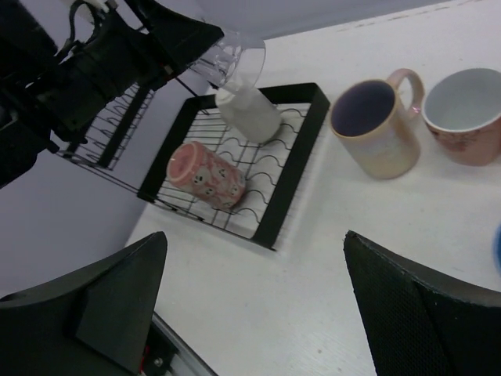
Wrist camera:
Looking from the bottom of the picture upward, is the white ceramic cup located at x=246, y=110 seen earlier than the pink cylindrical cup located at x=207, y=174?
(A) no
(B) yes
A
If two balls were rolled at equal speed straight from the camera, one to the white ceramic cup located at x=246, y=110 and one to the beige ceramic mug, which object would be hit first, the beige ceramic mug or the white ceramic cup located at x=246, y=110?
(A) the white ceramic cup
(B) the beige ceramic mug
B
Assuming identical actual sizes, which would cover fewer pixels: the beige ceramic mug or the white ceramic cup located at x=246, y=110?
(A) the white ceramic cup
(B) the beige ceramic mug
A
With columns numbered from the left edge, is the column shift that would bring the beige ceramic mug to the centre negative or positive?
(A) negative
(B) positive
A
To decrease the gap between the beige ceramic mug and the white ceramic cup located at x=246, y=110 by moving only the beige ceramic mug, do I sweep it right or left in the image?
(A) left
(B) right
A
